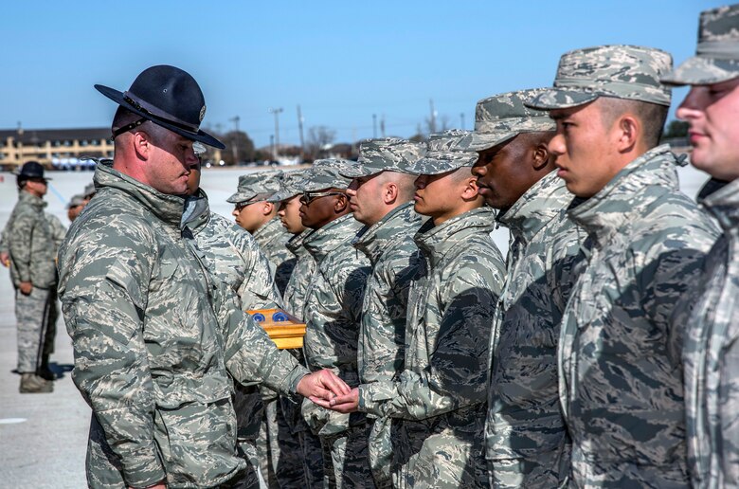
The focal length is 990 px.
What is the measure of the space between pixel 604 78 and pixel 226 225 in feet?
14.1

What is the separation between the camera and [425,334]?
4496 millimetres

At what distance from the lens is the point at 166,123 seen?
405cm

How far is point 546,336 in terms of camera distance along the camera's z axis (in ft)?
11.4

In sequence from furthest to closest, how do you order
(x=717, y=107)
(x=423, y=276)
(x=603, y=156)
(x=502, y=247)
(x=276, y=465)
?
1. (x=502, y=247)
2. (x=276, y=465)
3. (x=423, y=276)
4. (x=603, y=156)
5. (x=717, y=107)

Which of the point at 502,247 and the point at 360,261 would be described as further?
the point at 502,247

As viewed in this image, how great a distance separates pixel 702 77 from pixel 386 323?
3.09 metres

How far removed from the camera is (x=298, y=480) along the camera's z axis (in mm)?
7281

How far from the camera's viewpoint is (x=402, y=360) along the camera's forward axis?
5129mm

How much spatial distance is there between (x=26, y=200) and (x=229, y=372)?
852cm

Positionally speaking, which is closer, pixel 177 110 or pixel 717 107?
pixel 717 107

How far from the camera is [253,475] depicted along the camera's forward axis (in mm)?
4582

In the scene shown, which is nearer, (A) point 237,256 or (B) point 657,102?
(B) point 657,102

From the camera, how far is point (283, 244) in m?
9.42

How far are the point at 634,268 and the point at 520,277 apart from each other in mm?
928

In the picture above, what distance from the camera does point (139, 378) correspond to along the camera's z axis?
3641 mm

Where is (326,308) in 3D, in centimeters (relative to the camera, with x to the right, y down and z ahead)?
(-27, 39, 614)

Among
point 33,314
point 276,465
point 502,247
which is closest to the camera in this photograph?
point 276,465

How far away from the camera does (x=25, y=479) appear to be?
7.63m

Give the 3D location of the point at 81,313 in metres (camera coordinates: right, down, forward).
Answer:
(-1.04, 0.25, 3.60)

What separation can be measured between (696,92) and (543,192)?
1491 mm

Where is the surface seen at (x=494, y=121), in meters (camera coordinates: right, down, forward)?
(0.54, -0.53, 4.32)

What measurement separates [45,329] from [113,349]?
8.81 meters
